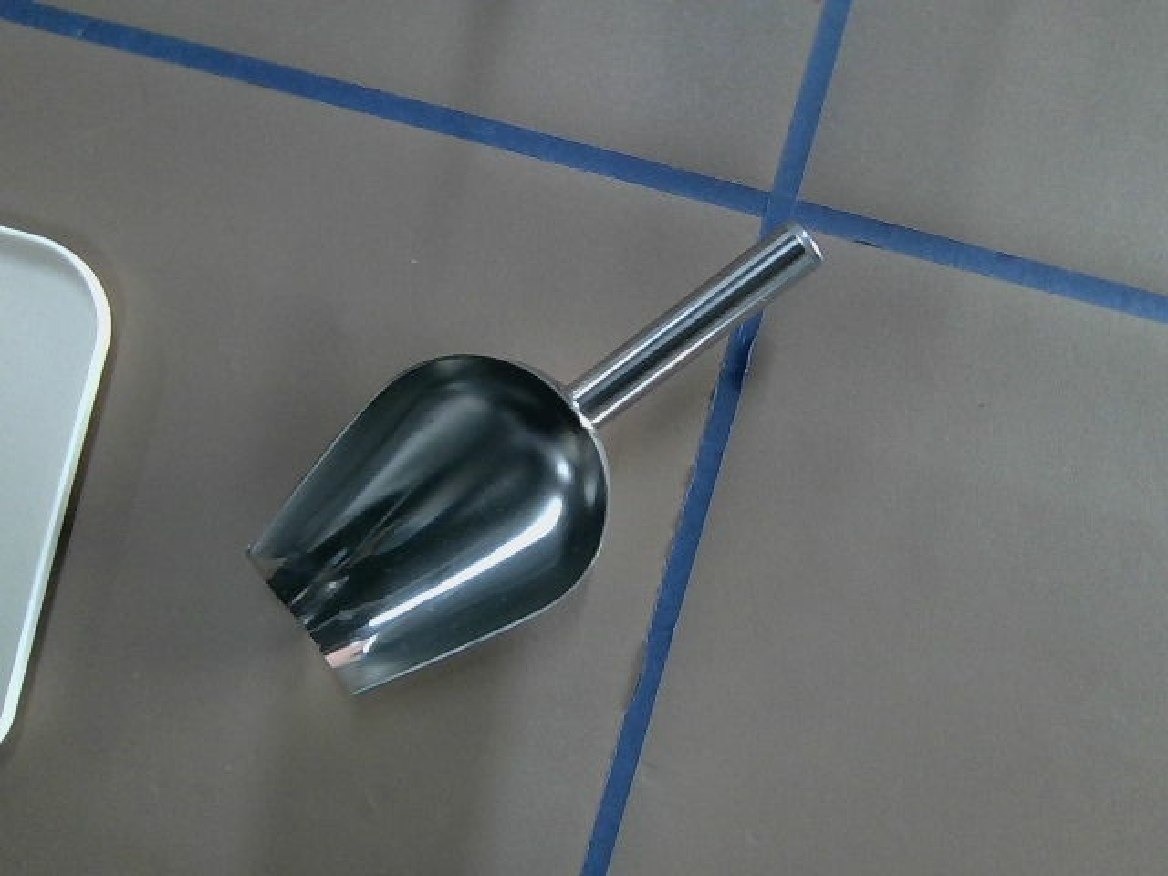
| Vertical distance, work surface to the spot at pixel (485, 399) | 0.03 metres. |
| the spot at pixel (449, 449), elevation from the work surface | 0.03 metres. |
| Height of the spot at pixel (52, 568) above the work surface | 0.00 metres. |
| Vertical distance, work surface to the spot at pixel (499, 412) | 0.03 metres. |
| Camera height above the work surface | 0.33 metres. |
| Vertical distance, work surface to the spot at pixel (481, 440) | 0.03 metres. |
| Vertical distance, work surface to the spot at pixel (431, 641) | 0.02 metres. |
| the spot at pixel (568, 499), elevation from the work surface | 0.03 metres. |
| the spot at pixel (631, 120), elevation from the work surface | 0.00 metres. |
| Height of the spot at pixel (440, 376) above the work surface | 0.04 metres. |
